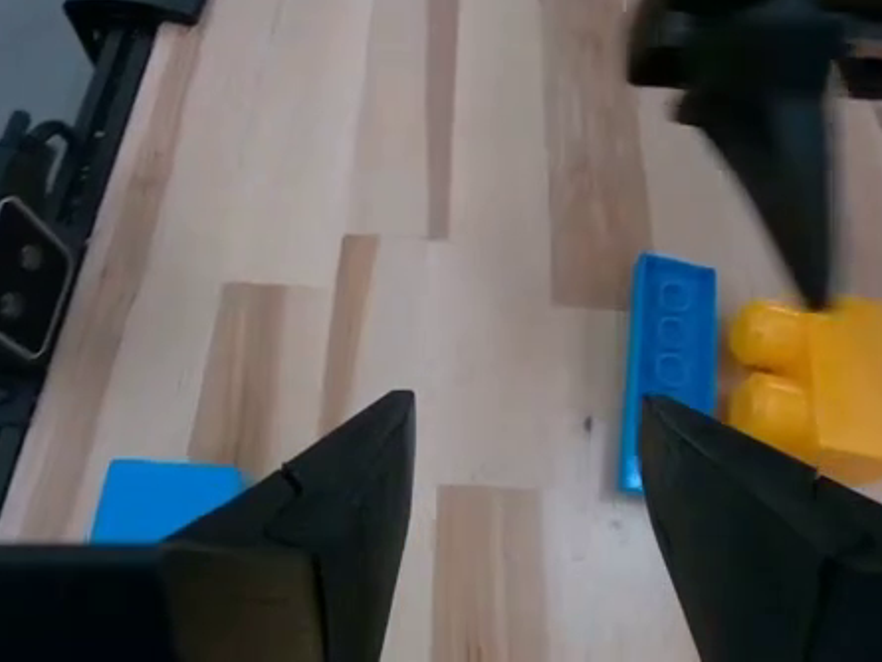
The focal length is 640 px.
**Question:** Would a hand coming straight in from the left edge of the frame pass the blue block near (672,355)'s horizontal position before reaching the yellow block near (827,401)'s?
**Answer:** Yes

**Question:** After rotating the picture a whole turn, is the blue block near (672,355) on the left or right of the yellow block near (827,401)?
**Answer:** Left

